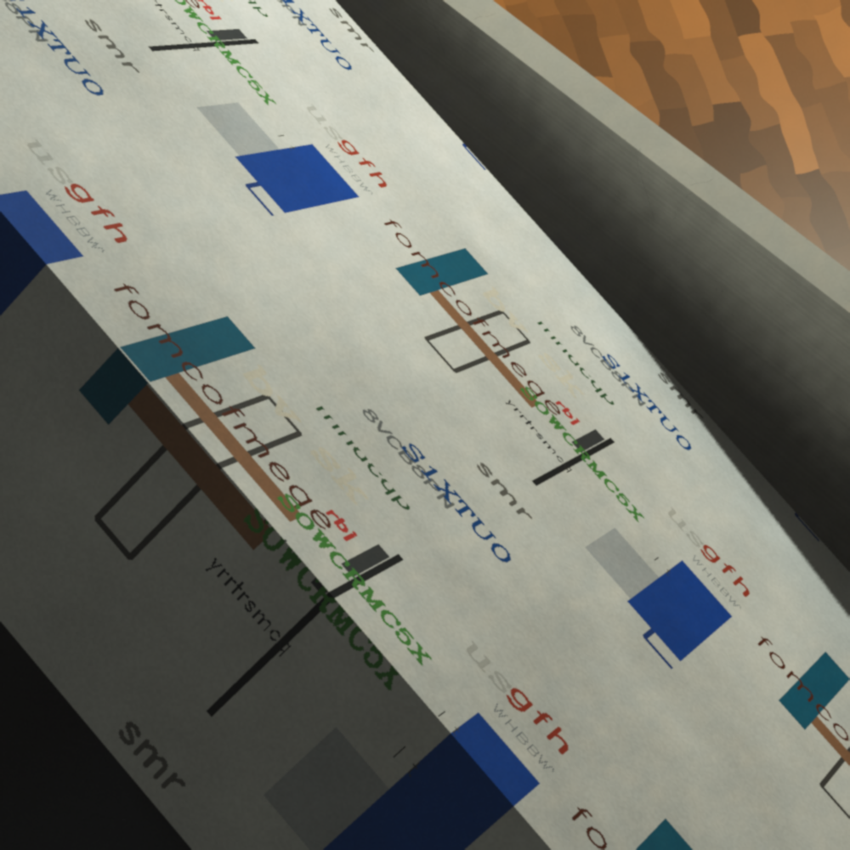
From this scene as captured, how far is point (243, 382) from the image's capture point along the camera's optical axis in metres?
0.455

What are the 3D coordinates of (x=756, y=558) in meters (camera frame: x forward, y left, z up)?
(0.571, -0.073, -0.029)

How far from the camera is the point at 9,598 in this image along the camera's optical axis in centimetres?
44.8

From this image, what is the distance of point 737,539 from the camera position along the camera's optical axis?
57.1cm

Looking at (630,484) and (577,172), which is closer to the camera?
(630,484)

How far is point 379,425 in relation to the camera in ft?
1.582

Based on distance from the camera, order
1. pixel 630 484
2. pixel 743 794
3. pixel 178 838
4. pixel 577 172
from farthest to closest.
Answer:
pixel 577 172 > pixel 178 838 > pixel 630 484 > pixel 743 794

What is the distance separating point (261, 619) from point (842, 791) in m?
0.145

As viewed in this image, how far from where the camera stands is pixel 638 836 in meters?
0.441

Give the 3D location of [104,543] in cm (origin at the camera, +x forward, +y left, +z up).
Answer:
(43.9, 5.4, -2.0)

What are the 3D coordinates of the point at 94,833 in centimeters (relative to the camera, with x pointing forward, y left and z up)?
(59.5, 7.6, -9.4)

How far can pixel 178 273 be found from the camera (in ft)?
1.533

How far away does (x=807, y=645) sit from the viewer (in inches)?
21.91

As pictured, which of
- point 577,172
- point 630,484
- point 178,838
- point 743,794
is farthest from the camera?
point 577,172

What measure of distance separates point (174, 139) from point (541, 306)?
0.113 meters

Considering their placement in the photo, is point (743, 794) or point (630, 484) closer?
point (743, 794)

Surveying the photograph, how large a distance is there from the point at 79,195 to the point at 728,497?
0.618 feet

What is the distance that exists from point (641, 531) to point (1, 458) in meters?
0.149

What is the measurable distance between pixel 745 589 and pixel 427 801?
5.85 inches

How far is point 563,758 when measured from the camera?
44.2 centimetres

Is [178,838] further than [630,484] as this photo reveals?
Yes

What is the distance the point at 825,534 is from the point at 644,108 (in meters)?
0.184

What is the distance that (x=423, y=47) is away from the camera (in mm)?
668
